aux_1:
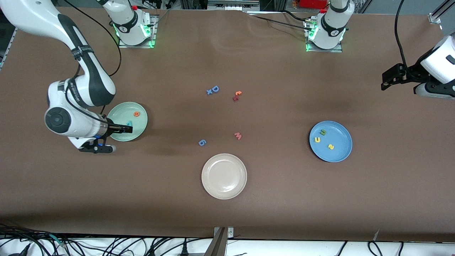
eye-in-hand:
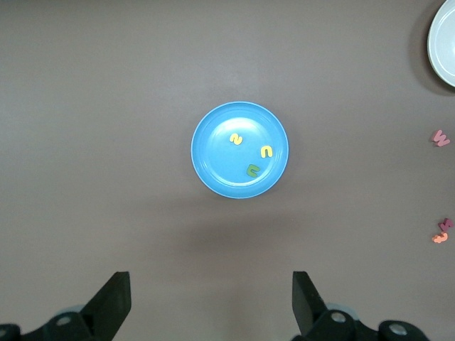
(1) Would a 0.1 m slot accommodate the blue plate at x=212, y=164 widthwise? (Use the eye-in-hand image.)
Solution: No.
